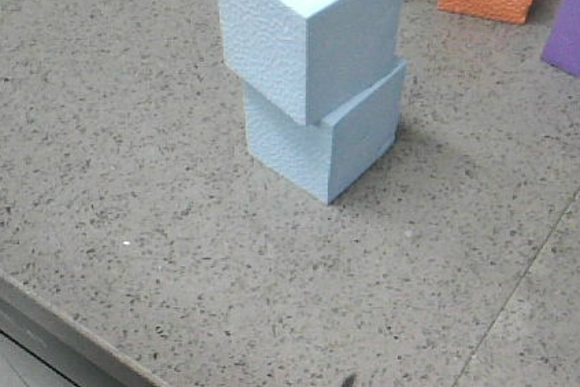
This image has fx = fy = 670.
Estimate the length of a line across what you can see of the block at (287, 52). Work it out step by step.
True size: about 8.2 cm
Endpoints: (224, 52), (394, 52)
Size in the image = 394 - 224 = 170 px
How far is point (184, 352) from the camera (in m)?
0.32
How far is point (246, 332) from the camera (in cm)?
32.3
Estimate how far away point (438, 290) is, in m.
0.34
